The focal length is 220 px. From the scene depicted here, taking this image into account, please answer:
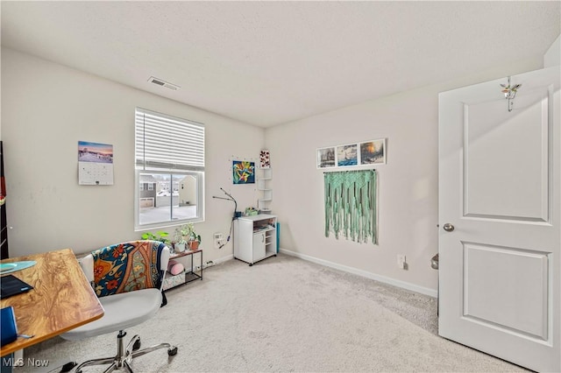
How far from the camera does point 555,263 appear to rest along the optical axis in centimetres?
144

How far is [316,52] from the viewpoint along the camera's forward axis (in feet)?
6.13

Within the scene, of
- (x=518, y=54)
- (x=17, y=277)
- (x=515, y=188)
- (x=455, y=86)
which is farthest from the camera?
(x=455, y=86)

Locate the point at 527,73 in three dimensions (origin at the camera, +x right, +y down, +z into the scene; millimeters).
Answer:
(1696, -774, 1525)

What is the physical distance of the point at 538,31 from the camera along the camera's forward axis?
1649 millimetres

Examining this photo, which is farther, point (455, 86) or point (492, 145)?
point (455, 86)

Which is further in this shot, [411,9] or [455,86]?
[455,86]

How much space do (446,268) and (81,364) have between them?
269cm

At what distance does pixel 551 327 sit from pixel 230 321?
232cm

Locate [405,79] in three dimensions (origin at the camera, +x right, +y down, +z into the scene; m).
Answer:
(1.33, -1.14, 2.37)

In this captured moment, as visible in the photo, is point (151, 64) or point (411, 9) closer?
point (411, 9)

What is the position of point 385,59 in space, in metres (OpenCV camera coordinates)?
(0.94, -1.14, 2.00)

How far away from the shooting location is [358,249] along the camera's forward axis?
3088 millimetres

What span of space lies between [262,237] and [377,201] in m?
1.84

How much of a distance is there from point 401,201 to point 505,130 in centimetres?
127

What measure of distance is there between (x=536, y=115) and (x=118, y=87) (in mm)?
3690

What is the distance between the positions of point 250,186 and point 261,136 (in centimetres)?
101

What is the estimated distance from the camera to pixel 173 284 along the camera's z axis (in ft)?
8.64

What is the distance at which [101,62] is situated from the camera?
2.05m

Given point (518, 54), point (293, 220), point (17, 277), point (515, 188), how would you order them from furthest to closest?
point (293, 220), point (518, 54), point (515, 188), point (17, 277)

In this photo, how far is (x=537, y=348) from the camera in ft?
4.89

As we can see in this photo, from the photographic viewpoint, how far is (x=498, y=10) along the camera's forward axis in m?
1.45

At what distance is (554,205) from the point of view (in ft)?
4.73
